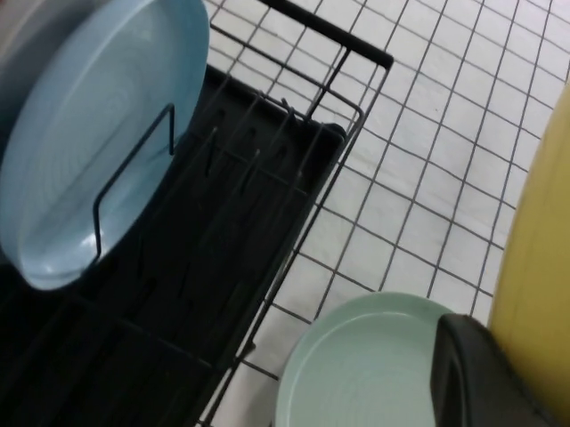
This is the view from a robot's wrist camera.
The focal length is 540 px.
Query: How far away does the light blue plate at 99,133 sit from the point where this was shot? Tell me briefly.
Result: The camera sees the light blue plate at 99,133 at a depth of 0.309 m.
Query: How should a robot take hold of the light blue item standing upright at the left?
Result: Gently, by its rim
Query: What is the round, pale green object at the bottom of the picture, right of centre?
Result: A plate
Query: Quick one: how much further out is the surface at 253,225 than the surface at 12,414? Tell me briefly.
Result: Depth-wise, the surface at 253,225 exceeds the surface at 12,414 by 0.087 m.
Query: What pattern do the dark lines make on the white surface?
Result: A grid of squares
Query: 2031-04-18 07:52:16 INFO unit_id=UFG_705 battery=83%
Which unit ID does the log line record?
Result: UFG_705
